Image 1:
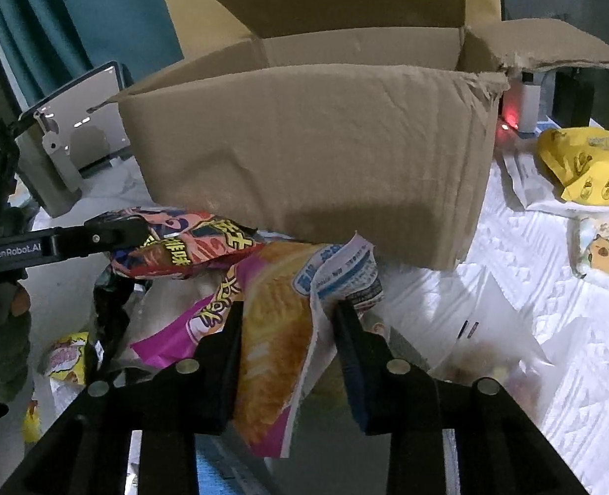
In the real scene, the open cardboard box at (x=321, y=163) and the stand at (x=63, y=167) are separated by 40.3 cm, point to point.
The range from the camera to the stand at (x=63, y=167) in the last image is 32.7 cm.
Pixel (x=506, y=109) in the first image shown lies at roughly 26.1 cm from the camera.
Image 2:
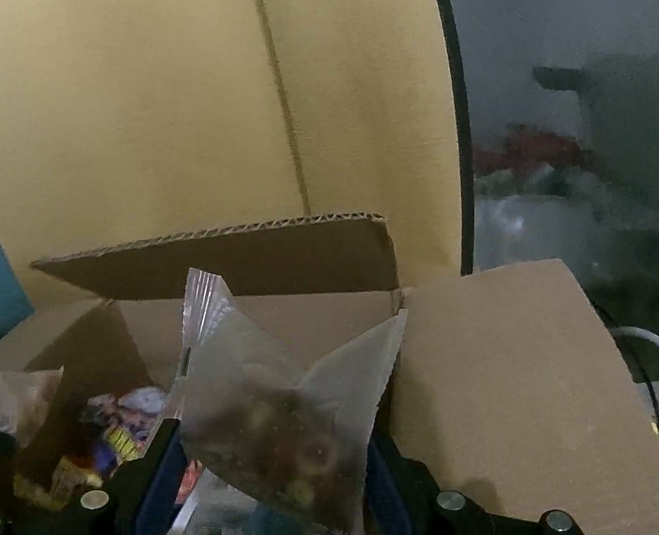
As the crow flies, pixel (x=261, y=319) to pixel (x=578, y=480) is 25.5 cm.
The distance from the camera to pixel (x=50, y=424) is 23.4 cm.
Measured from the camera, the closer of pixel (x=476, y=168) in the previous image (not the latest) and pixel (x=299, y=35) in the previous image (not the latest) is pixel (x=476, y=168) in the previous image (not the latest).
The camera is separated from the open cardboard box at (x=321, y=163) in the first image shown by 15.2 cm.
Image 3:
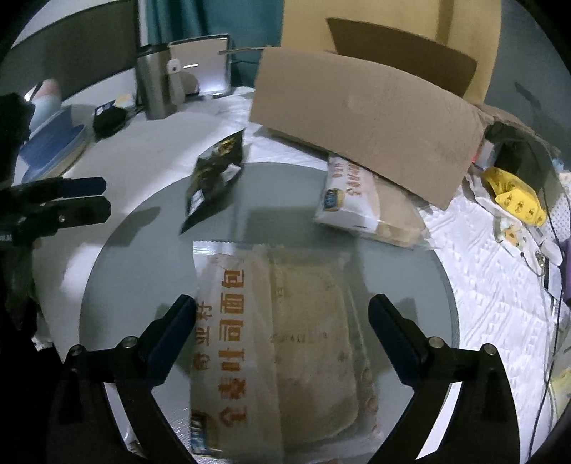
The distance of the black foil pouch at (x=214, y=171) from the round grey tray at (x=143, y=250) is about 9.3 cm.
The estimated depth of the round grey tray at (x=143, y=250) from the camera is 16.0 cm.
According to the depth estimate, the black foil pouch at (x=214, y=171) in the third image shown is 18.3 cm from the camera.
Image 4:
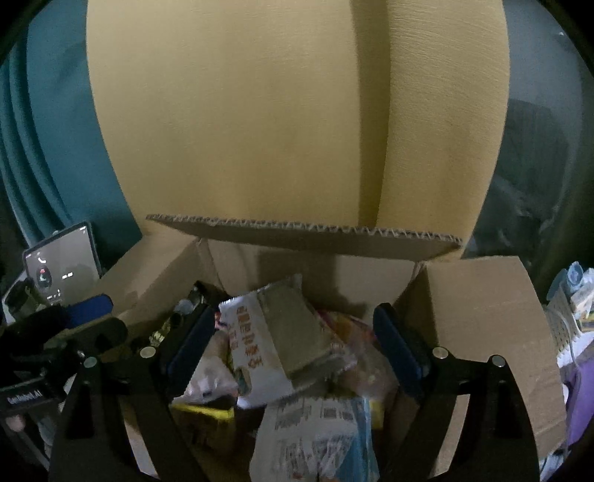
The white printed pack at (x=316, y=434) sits 11.3 cm from the camera.
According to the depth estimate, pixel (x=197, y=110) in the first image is 16.6 cm from the camera.
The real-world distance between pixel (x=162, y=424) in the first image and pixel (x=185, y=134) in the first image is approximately 17.7 cm.
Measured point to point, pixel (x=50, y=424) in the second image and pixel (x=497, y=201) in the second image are 61.6 cm apart.
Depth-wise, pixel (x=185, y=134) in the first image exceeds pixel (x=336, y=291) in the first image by 6.9 cm.
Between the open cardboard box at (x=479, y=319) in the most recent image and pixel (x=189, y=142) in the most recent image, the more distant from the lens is pixel (x=189, y=142) in the most recent image.
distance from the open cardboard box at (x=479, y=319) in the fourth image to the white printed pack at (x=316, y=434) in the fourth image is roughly 15.1 cm
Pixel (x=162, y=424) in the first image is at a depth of 5.4 cm.
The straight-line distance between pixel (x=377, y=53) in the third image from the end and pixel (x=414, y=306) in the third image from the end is 15.3 cm.
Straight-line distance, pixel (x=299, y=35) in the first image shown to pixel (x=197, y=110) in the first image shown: 24.5 cm.
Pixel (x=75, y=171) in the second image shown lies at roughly 25.9 cm from the camera.
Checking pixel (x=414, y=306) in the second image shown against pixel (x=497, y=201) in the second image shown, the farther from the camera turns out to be pixel (x=497, y=201) in the second image shown.
